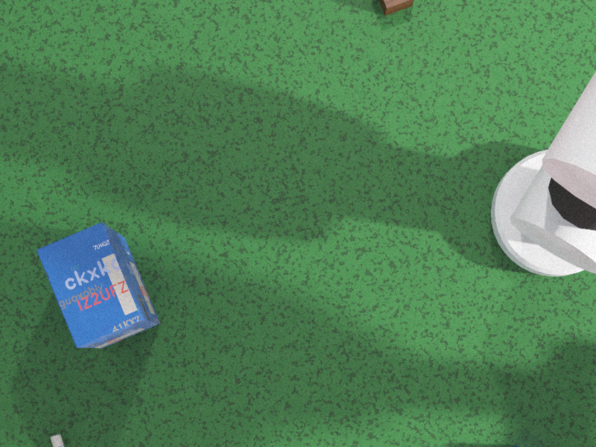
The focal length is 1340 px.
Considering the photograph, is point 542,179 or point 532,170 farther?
point 532,170

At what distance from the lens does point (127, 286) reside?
1217 millimetres

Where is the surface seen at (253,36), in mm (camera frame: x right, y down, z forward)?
(-47, -197, 1413)

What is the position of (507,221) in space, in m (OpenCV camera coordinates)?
(0.213, -0.002, 1.360)

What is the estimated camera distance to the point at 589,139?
923mm

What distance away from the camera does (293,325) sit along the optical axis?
54.49 inches

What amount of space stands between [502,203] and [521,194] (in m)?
0.021

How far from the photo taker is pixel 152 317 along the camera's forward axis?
1.319 m

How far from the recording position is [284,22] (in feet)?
4.641

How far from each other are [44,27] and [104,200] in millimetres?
195

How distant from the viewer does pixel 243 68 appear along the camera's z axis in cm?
141.0

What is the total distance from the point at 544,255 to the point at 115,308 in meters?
0.442

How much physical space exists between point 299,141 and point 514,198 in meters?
0.230

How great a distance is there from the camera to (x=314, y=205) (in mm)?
1396

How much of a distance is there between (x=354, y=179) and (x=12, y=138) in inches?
14.21

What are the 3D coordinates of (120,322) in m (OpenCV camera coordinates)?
(-0.161, 0.090, 1.214)

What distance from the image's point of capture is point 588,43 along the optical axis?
1.414 meters

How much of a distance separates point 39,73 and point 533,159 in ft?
1.716

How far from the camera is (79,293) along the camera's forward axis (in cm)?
121.6

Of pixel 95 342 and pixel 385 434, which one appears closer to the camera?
pixel 95 342
